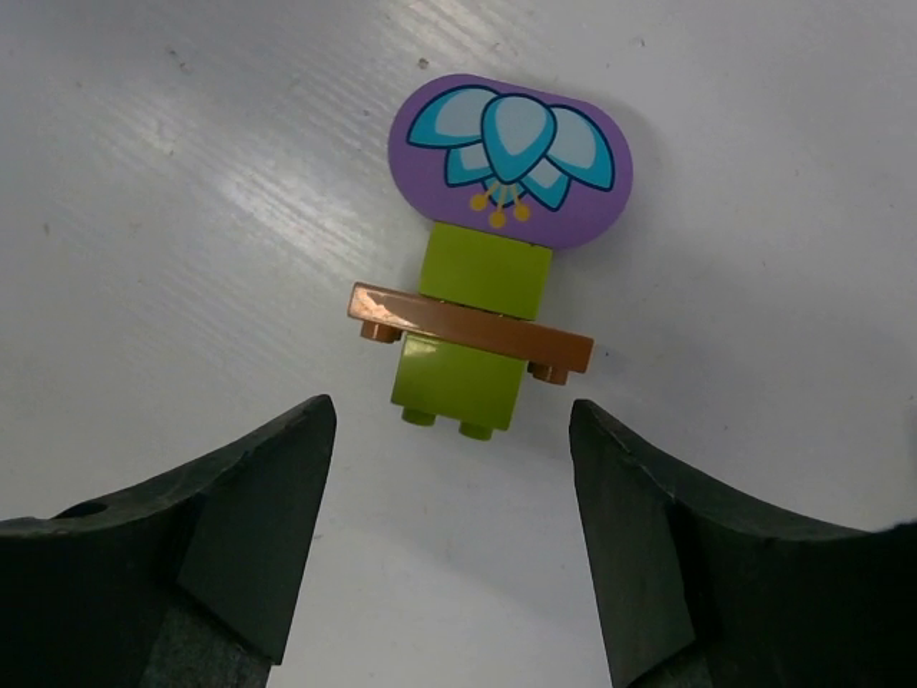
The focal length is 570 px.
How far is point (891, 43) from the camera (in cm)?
15.5
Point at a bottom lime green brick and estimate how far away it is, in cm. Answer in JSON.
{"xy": [453, 380], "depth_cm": 13.9}
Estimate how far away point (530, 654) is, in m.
0.232
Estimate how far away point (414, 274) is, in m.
0.185
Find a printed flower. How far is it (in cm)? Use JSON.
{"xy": [520, 146], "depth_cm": 13.6}
